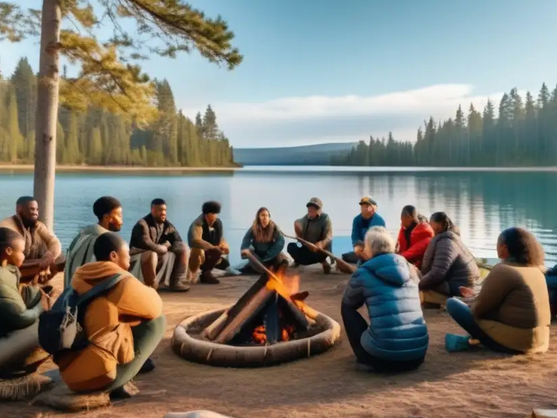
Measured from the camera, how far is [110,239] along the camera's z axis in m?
4.23

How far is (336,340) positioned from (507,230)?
220 cm

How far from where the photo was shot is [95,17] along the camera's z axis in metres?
11.7

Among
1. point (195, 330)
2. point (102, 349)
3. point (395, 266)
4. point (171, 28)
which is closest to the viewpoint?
point (102, 349)

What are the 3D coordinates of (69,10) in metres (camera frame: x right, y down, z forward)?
(-4.48, -4.26, 11.42)

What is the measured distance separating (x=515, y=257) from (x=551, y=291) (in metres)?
2.01

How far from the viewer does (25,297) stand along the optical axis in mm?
5026

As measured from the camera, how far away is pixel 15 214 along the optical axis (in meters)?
7.24

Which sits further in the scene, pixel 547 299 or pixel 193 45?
pixel 193 45

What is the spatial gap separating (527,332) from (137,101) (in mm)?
9121

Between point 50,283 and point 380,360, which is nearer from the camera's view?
point 380,360

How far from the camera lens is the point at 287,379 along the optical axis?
4950mm

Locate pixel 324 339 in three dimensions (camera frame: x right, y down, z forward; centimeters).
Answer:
(50, 141, 573)

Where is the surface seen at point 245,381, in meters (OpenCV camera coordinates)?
(-0.30, 1.59, 4.89)

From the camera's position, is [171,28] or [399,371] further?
[171,28]

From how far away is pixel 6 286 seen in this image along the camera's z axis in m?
4.29

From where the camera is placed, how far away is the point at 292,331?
248 inches

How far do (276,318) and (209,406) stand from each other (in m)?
1.88

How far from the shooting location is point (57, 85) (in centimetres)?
1049

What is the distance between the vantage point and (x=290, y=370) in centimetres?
523

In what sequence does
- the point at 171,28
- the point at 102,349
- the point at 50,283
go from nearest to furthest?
the point at 102,349 < the point at 50,283 < the point at 171,28

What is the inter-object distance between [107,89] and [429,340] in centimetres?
866

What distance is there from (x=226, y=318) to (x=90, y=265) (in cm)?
234
